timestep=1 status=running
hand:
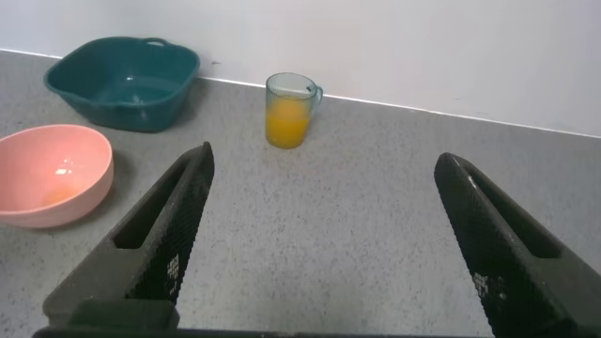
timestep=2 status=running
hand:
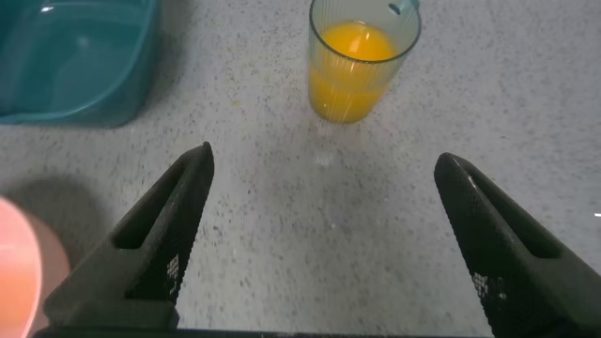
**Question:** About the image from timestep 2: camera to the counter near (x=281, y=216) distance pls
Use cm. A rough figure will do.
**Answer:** Its depth is about 28 cm.

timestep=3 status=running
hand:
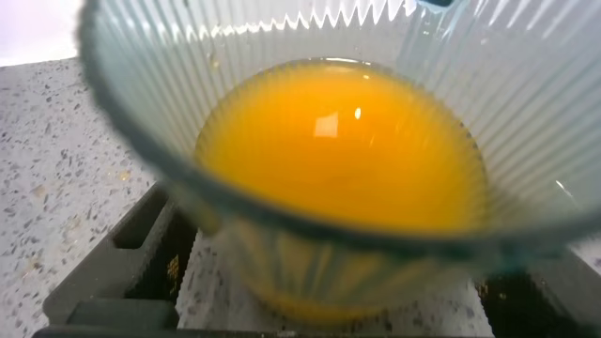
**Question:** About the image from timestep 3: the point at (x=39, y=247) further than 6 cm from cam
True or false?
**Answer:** True.

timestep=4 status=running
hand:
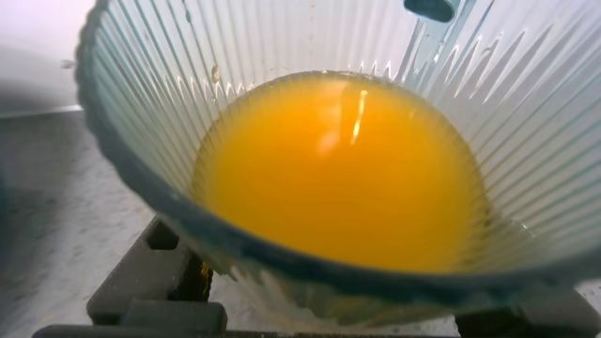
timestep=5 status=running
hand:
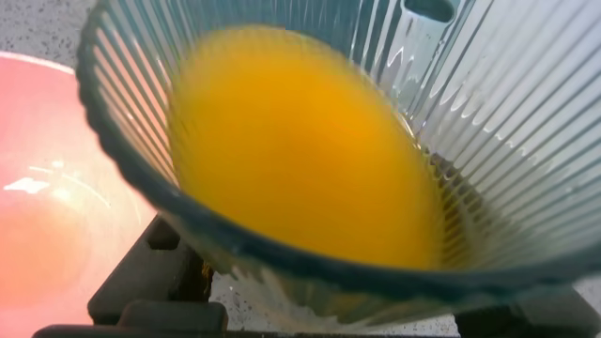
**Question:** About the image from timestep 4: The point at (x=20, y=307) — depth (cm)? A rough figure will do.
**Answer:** About 16 cm.

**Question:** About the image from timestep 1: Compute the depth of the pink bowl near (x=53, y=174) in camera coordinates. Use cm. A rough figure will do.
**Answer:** 41 cm.

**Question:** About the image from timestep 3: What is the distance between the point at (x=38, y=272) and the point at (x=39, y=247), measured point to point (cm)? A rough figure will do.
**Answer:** It comes to 1 cm.

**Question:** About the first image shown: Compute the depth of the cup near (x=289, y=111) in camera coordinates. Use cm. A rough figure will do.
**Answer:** Depth: 49 cm.

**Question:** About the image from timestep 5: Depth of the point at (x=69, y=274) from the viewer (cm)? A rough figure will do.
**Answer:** The depth is 16 cm.

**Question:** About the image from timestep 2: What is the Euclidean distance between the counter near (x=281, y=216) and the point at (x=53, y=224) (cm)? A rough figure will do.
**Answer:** roughly 21 cm

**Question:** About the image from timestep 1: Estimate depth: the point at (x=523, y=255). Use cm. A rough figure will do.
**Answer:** Its depth is about 8 cm.

